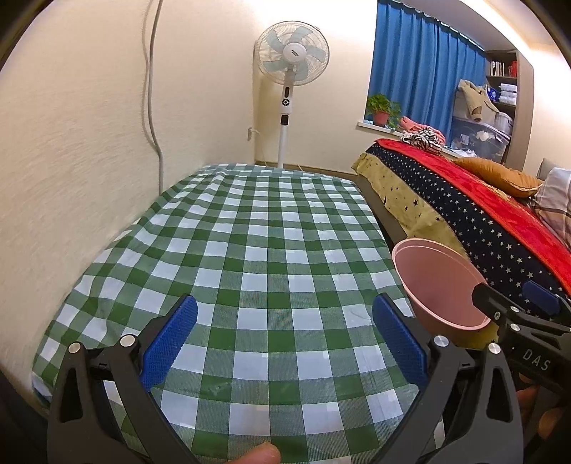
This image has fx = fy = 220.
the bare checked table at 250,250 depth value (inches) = 13
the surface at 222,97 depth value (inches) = 27
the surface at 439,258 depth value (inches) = 17
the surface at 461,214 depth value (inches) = 16
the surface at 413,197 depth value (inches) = 26
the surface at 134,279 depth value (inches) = 9
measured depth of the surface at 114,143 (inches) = 10
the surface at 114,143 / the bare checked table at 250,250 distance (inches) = 11
